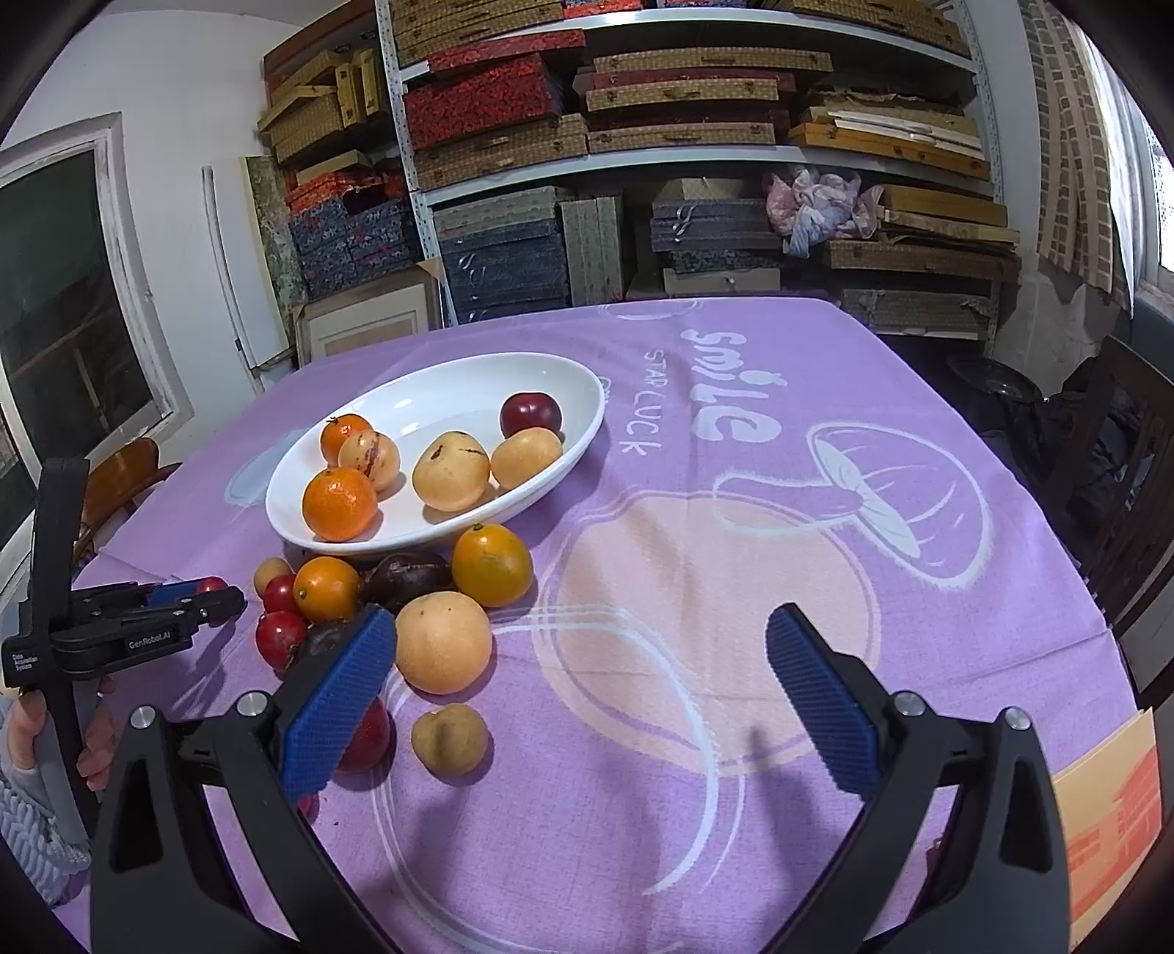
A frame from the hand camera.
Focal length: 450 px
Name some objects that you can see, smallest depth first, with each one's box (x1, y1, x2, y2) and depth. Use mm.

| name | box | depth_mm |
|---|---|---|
| brown potato | [411, 703, 489, 777] | 134 |
| yellow round fruit | [395, 591, 492, 695] | 164 |
| yellow round fruit | [451, 524, 533, 608] | 192 |
| brown potato | [412, 432, 490, 512] | 241 |
| brown potato | [491, 427, 563, 491] | 242 |
| white oval bowl | [266, 352, 605, 556] | 394 |

